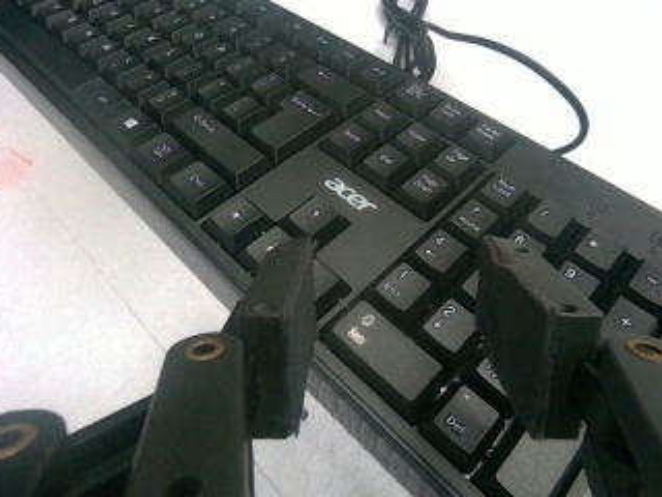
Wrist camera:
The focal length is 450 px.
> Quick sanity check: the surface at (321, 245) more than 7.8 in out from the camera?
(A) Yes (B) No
B
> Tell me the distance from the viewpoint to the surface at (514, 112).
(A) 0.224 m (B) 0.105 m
A
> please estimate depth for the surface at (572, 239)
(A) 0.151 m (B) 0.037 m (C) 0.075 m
A
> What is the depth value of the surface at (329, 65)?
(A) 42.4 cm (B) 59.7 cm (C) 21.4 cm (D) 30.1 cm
C
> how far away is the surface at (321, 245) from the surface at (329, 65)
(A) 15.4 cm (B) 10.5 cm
B
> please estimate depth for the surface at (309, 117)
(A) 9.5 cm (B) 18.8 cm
B
